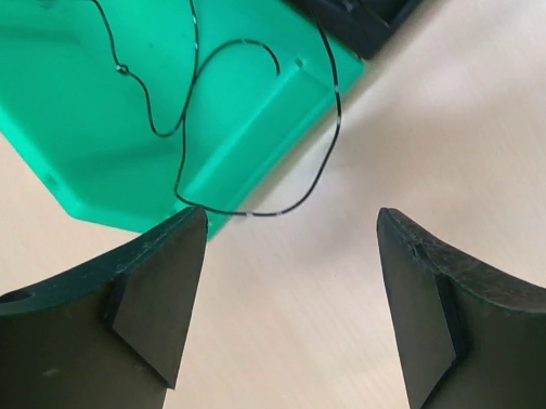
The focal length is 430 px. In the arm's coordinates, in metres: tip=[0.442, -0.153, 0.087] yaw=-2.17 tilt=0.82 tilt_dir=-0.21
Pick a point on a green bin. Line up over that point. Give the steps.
Green bin: pixel (88, 195)
Where the gripper would land: (349, 180)
Gap right in the picture ≈ -0.093 m
Gap up in the picture ≈ 0.001 m
Picture right, in the arm's axes = (cos(yaw), sin(yaw)) = (cos(-2.17), sin(-2.17)) = (-0.564, -0.826)
Picture up, in the arm's axes = (-sin(yaw), cos(yaw)) = (0.826, -0.564)
Move = gap right * picture right + gap up * picture up = -0.093 * (-0.564, -0.826) + 0.001 * (0.826, -0.564) = (0.053, 0.076) m
Target = tip + move = (0.442, -0.153) + (0.053, 0.076) = (0.495, -0.077) m
Length of the move = sqrt(0.053^2 + 0.076^2) = 0.093 m
Lined up already (within 0.02 m)? 0.093 >= 0.02, so no
